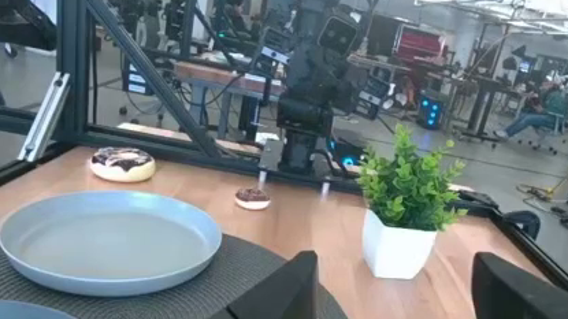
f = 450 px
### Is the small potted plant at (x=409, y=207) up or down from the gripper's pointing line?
down

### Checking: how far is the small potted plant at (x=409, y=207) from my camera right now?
474 mm

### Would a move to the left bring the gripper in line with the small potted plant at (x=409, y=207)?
no

